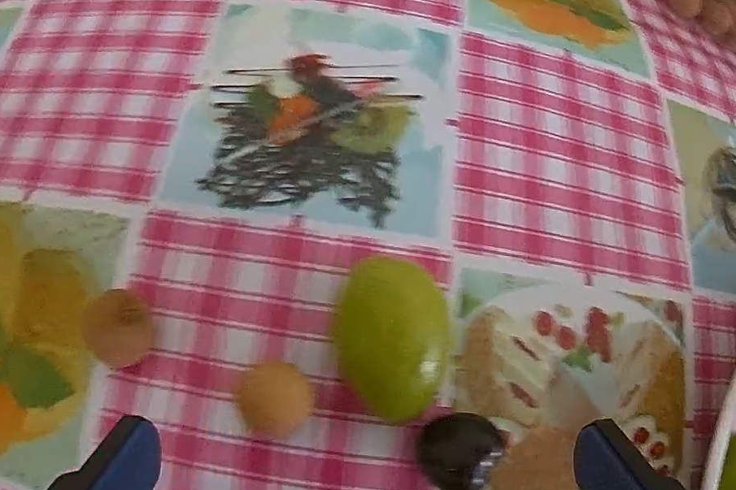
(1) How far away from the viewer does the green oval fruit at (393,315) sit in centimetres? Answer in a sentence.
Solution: The green oval fruit at (393,315) lies at roughly 15.1 centimetres from the camera.
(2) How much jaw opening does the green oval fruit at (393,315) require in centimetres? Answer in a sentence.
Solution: For the green oval fruit at (393,315), the width is 3.7 centimetres.
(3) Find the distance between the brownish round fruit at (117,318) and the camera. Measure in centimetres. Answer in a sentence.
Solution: Seen from the camera, the brownish round fruit at (117,318) lies at a depth of 15.3 centimetres.
